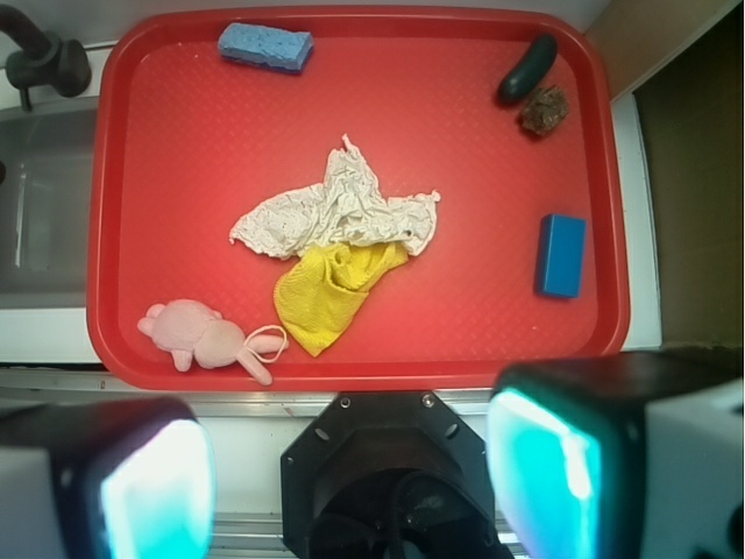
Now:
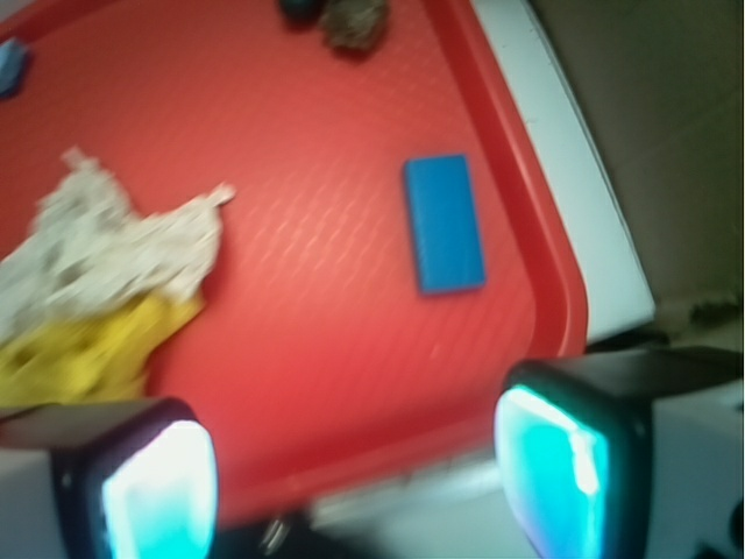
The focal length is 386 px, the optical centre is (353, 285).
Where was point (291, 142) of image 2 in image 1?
[483, 178]
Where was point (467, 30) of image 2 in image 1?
[605, 145]
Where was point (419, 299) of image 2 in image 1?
[533, 295]
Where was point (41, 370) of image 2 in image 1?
[338, 269]
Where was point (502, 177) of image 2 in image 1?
[600, 239]
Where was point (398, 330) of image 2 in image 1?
[517, 310]
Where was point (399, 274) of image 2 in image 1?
[527, 277]
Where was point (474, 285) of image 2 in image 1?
[569, 297]
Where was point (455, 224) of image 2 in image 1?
[568, 258]
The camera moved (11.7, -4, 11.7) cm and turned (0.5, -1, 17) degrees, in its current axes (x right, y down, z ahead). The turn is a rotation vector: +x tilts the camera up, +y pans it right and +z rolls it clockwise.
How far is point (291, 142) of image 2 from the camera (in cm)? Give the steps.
Match in image 1: (483, 178)
Lens distortion: small
Without the rotation = (483, 178) rotated by (-0.5, 1, -17) degrees = (453, 147)
Shift in x = 453 − 291 = 162 px
Pixels from centre = 453 − 353 = 100 px
Depth = (focal length × move right − pixels from centre × move ahead) ÷ shift = (386 × 11.7 − 100 × 11.7) ÷ 162 = (4516.2 − 1170) ÷ 162 = 3346.2 ÷ 162 = 20.7 cm
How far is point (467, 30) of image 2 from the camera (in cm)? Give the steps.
Match in image 1: (605, 145)
Lens distortion: too large to triangulate
Estimated depth ≈ 19.7 cm
